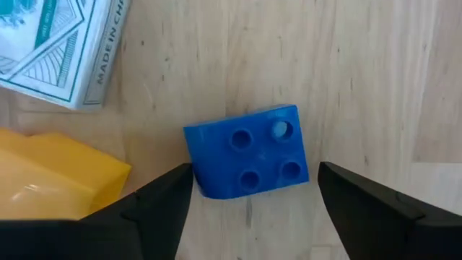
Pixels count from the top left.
Prompt: gripper close to the yellow brick near [58, 180]: should it move right or left to back off?
Response: Right

Prompt: right or left: to end up in the horizontal centre of the frame, which way does the white-and-teal card box near [58, 43] move?
Response: Right

Prompt: If the yellow brick near [58, 180] were slid to the white-and-teal card box near [58, 43], which way would it move in the image, down or up?
Response: Up

Prompt: For moving the white-and-teal card box near [58, 43] to the small blue brick near [249, 151], state the direction in the image: up or down.
Response: Down

Prompt: In the photo, does the small blue brick near [249, 151] lie right or left of the white-and-teal card box near [58, 43]?
Response: Right

